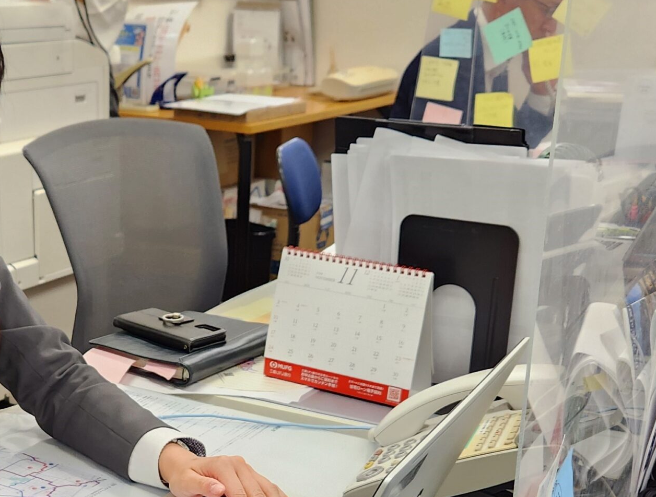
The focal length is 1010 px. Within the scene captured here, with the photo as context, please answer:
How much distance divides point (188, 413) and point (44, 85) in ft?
5.76

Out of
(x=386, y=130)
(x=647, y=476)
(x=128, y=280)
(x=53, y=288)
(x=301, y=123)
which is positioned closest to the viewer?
(x=647, y=476)

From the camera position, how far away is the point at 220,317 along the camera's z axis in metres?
1.71

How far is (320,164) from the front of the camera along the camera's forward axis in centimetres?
449

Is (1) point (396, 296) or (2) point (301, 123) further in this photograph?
(2) point (301, 123)

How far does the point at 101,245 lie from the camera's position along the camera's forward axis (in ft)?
6.84

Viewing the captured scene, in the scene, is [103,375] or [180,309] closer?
[103,375]

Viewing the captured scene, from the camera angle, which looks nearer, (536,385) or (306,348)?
(536,385)

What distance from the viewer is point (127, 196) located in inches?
84.4

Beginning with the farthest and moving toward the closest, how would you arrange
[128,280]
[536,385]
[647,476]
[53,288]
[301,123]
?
[301,123], [53,288], [128,280], [647,476], [536,385]

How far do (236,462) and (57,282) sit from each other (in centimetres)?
213

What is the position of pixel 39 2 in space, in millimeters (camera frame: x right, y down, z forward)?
(-819, -700, 2819)

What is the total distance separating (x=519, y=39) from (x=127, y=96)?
1523 millimetres

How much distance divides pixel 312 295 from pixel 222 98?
8.09 feet

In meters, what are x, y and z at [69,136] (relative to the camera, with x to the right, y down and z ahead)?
(-0.53, -0.23, 2.04)

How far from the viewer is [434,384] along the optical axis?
1.51 metres

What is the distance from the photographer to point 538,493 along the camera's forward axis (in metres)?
0.69

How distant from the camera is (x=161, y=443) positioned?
115 centimetres

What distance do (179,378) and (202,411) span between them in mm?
100

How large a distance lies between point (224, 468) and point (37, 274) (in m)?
2.00

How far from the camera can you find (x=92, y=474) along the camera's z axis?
118 cm

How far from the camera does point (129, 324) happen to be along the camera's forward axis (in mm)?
1567

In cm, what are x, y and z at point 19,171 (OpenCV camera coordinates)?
(-87, -22, 278)
